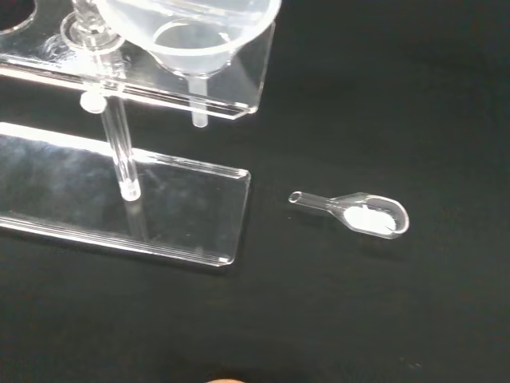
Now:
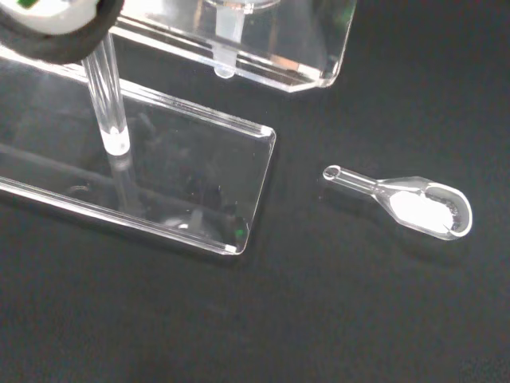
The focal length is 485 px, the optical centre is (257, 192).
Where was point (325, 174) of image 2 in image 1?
[290, 199]
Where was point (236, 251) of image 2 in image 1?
[227, 261]
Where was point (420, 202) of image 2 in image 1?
[367, 213]
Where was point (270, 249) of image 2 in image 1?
[254, 259]
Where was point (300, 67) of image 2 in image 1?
[236, 103]
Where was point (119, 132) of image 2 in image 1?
[132, 181]
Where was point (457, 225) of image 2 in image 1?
[397, 226]
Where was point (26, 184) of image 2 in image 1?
[65, 229]
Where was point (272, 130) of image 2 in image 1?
[247, 171]
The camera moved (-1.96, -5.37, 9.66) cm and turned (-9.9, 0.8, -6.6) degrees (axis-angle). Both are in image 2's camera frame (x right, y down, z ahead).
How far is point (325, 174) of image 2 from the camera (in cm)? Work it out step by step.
Match in image 1: (290, 199)
Lens distortion: small
Without the rotation = (290, 199) rotated by (9.9, -0.8, 6.6) degrees = (287, 118)
Parallax in y = 118 − 174 = -56 px
Pixels from centre = 118 − 192 = -74 px
Depth = (focal length × move down − pixels from centre × move ahead) ÷ parallax = (485 × (-5.37) − (-74) × 9.66) ÷ (-56) = (-2604.45 − (-714.84)) ÷ (-56) = -1889.61 ÷ (-56) = 33.7 cm
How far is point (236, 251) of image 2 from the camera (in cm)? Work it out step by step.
Match in image 1: (227, 261)
Lens distortion: small
Without the rotation = (227, 261) rotated by (9.9, -0.8, 6.6) degrees = (218, 173)
Parallax in y = 173 − 251 = -78 px
Pixels from centre = 173 − 192 = -19 px
Depth = (focal length × move down − pixels from centre × move ahead) ÷ parallax = (485 × (-5.37) − (-19) × 9.66) ÷ (-78) = (-2604.45 − (-183.54)) ÷ (-78) = -2420.91 ÷ (-78) = 31.0 cm
